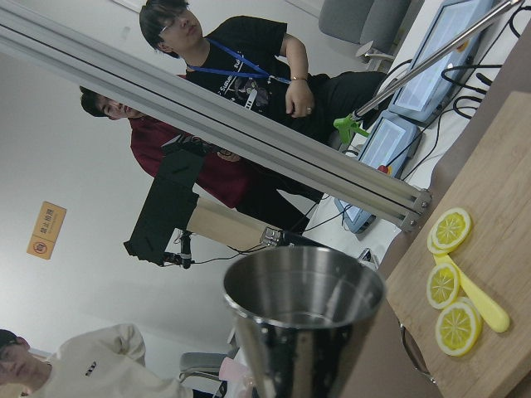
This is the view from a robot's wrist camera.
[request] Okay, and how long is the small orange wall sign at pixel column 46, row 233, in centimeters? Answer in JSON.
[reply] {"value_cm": 38}
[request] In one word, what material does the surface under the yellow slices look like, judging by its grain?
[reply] Wood
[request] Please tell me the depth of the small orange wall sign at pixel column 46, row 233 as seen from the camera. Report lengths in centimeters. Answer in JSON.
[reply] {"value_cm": 251}
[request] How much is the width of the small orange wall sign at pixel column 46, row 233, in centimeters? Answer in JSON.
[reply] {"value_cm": 16}
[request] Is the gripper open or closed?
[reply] Can't tell, its jaws aren't clearly visible
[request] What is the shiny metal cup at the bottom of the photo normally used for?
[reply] It is normally used for holding drinks or other liquids.
